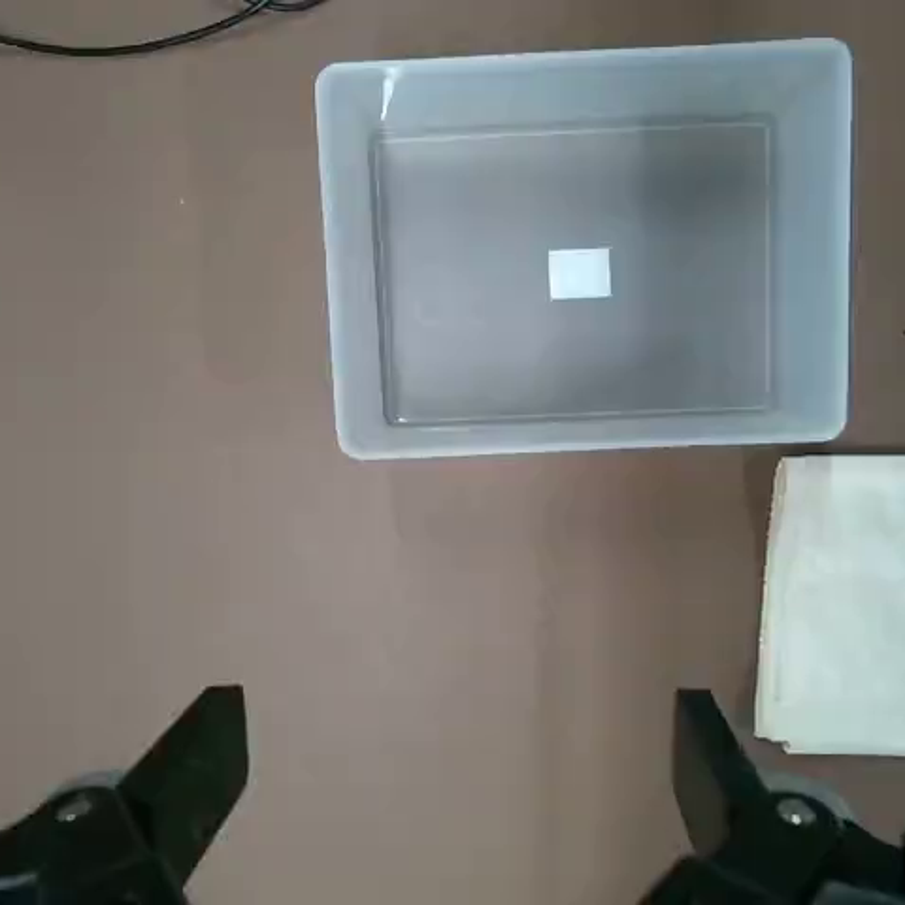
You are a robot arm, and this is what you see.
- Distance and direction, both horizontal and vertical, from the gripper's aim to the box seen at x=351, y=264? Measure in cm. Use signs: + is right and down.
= [-10.0, -14.0]
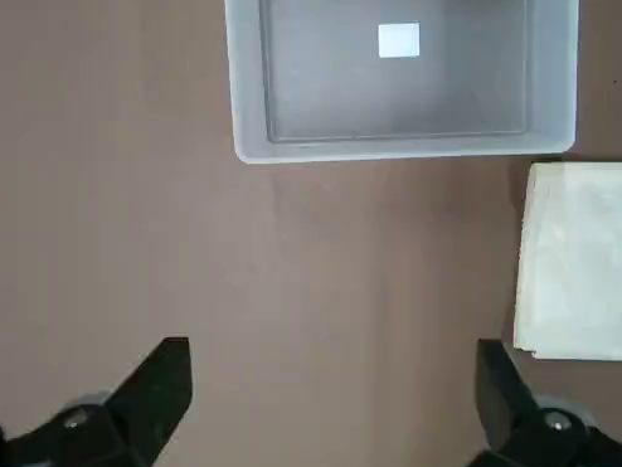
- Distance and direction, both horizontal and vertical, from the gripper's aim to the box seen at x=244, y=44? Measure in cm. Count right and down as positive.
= [-11.6, -15.1]
